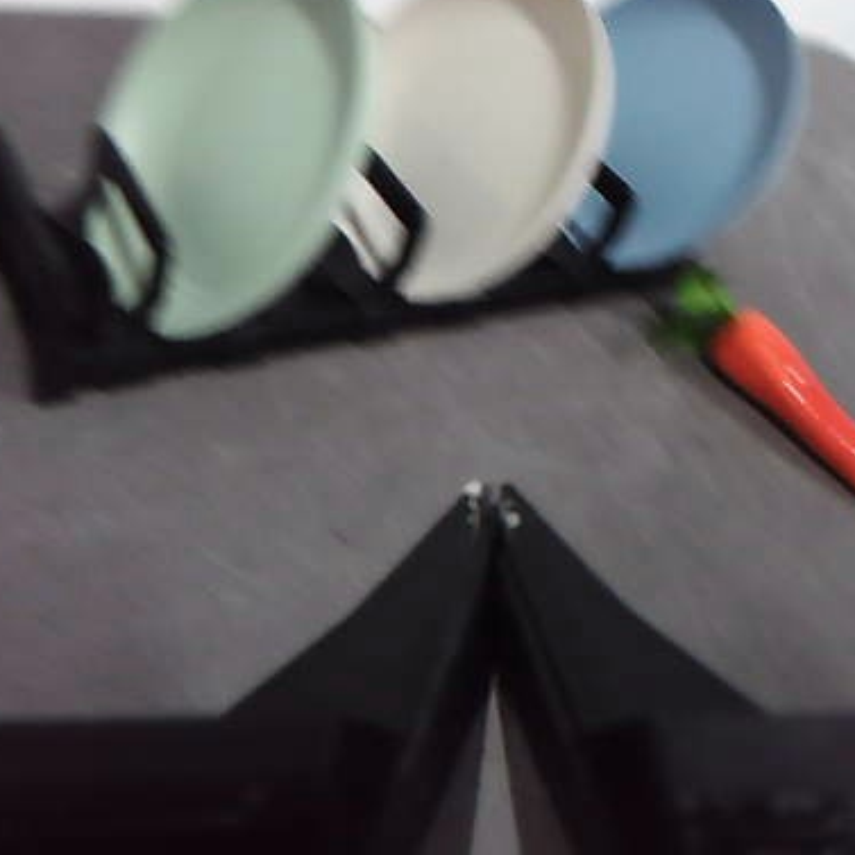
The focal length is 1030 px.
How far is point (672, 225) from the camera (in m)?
0.622
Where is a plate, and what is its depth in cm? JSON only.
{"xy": [234, 112], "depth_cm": 51.6}
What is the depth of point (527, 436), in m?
0.526
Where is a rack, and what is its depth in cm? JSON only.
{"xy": [89, 343], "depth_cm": 46.4}
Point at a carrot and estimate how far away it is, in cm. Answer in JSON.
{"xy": [749, 350], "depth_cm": 59.3}
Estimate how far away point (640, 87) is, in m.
0.670
